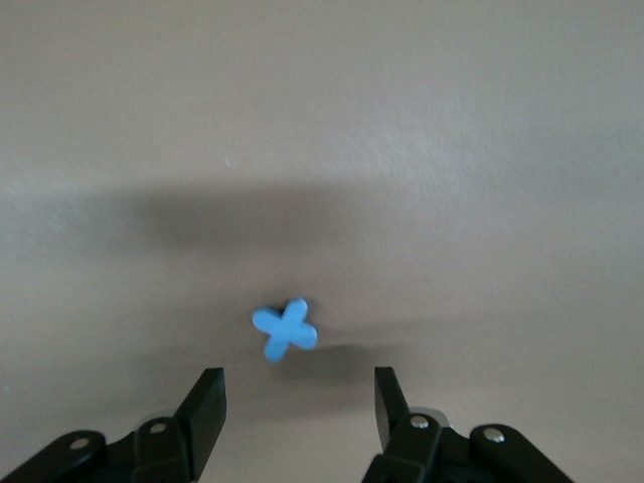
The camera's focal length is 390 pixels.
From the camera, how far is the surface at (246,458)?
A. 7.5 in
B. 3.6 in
A

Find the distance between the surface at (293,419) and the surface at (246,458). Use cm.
3.1 cm

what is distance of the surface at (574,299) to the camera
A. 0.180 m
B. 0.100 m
A

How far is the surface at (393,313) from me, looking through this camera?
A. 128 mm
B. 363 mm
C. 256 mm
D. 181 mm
D

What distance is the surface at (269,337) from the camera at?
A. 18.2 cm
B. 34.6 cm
A

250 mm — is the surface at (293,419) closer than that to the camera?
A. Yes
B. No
A

